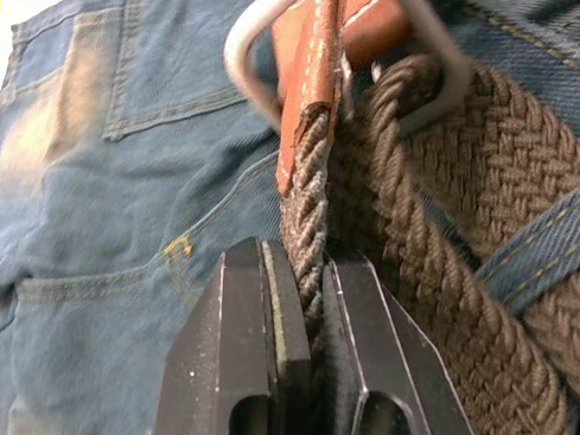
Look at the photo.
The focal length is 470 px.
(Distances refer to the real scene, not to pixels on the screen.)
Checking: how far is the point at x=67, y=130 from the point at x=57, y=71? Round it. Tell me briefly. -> 10 centimetres
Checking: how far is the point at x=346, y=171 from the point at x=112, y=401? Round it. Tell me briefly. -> 19 centimetres
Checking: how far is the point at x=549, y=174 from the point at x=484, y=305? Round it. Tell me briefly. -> 4 centimetres
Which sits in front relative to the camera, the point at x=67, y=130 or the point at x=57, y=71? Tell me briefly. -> Should be the point at x=67, y=130.
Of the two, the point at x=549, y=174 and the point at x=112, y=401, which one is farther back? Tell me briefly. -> The point at x=112, y=401 is further.
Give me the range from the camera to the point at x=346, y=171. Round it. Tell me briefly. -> It's roughly 9 centimetres from the lens.
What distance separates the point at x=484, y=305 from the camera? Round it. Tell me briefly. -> The depth is 9 centimetres.
